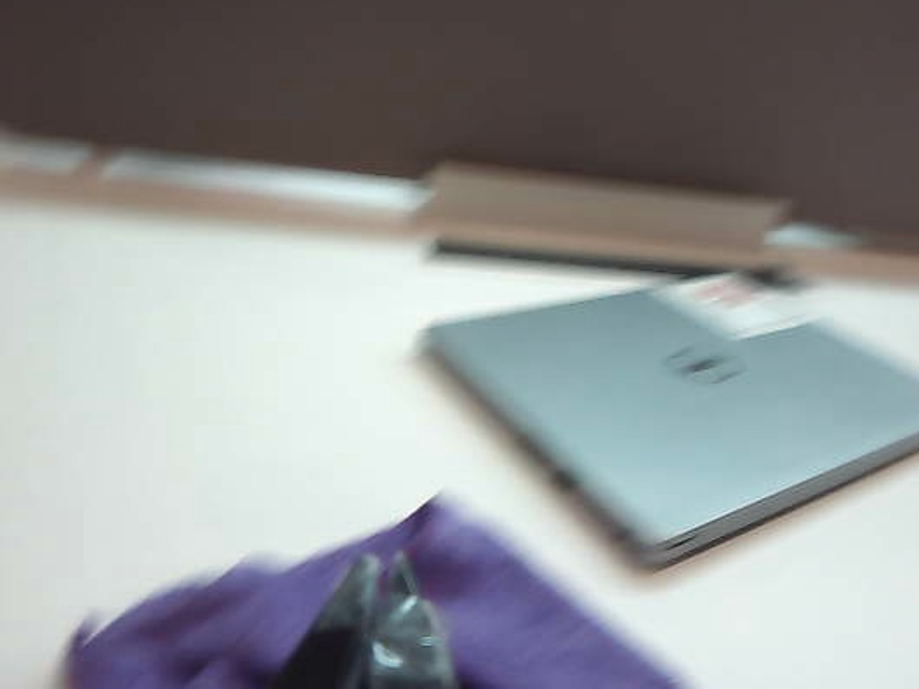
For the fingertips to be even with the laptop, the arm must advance 0.323 m.
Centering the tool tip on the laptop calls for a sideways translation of 0.153 m to the right.
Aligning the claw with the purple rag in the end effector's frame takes 0.080 m to the left and 0.181 m down.
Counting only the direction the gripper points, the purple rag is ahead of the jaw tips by 0.128 m.
